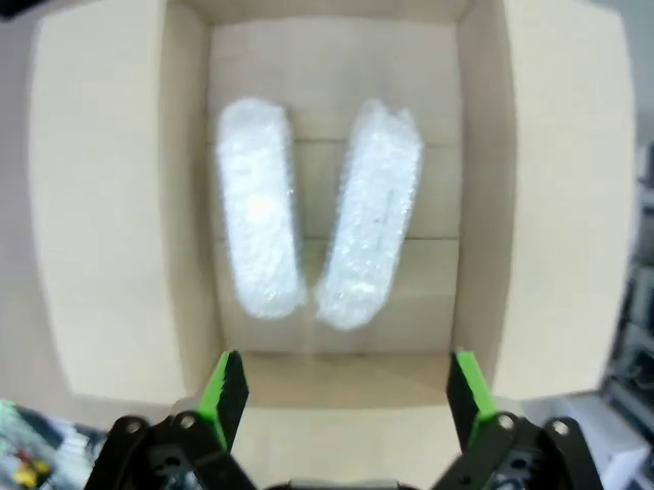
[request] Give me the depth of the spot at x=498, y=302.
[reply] About 271 millimeters.
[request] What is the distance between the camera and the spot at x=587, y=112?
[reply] About 223 millimeters.
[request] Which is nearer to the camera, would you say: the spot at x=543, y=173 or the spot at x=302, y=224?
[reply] The spot at x=543, y=173.
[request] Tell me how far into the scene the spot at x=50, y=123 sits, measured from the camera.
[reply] About 215 millimeters.
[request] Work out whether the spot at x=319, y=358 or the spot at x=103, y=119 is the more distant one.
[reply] The spot at x=319, y=358.
